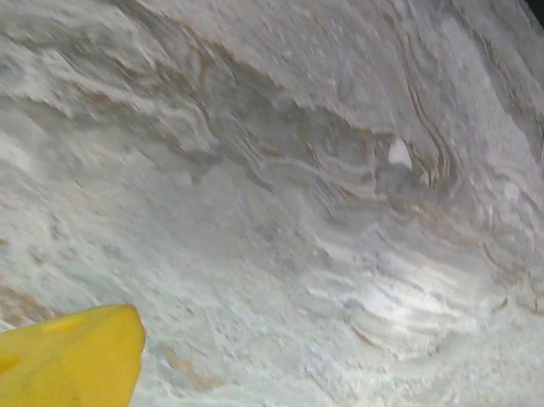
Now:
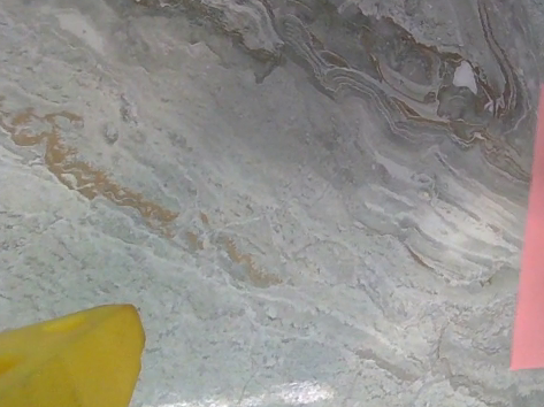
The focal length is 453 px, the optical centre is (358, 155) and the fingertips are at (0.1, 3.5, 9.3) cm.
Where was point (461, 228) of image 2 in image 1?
[405, 300]
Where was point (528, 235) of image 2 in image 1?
[471, 298]
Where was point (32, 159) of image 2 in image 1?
out of view
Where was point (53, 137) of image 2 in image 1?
out of view
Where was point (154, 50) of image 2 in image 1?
[87, 163]
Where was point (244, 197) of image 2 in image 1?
[183, 300]
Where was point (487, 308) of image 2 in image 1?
[436, 378]
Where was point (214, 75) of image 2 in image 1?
[149, 181]
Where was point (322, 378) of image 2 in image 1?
out of view
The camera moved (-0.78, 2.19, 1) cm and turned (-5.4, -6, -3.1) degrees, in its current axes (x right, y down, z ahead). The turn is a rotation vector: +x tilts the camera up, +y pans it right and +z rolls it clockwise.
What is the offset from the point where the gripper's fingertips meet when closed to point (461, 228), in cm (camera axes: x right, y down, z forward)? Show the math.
Match in image 1: (405, 300)
Lens distortion: small
With the camera's turn undone = (405, 300) rotated by (5.4, 6, 3.1) degrees = (445, 260)
Shift in y = 260 − 228 = 32 px
Pixels from centre = 260 − 155 = 105 px
Depth = (focal length × move down − pixels from centre × move ahead) ÷ shift = (453 × 2.19 − 105 × 1) ÷ 32 = (992.07 − 105) ÷ 32 = 887.07 ÷ 32 = 27.7 cm
Right of the camera = (x − centre x) × depth ÷ focal length = (461 − 358) × 27.7 ÷ 453 = 6.3 cm
Down from the camera = (y − centre y) × depth ÷ focal length = (228 − 155) × 27.7 ÷ 453 = 4.5 cm
From the fingertips = (right, down, depth) − fingertips = (6.3, 4.5, 27.7) − (0.1, 3.5, 9.3) = (6.2, 1.0, 18.4) cm
Between the fingers? no
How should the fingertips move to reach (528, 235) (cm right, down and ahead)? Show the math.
Match in image 1: (471, 298)
Lens distortion: small
With the camera's turn undone = (471, 298) rotated by (5.4, 6, 3.1) degrees = (512, 263)
Shift in y = 263 − 235 = 28 px
Pixels from centre = 263 − 155 = 108 px
Depth = (focal length × move down − pixels from centre × move ahead) ÷ shift = (453 × 2.19 − 108 × 1) ÷ 28 = (992.07 − 108) ÷ 28 = 884.07 ÷ 28 = 31.6 cm
Right of the camera = (x − centre x) × depth ÷ focal length = (528 − 358) × 31.6 ÷ 453 = 11.9 cm
Down from the camera = (y − centre y) × depth ÷ focal length = (235 − 155) × 31.6 ÷ 453 = 5.6 cm
From the fingertips = (right, down, depth) − fingertips = (11.9, 5.6, 31.6) − (0.1, 3.5, 9.3) = (11.8, 2.1, 22.3) cm
Between the fingers? no
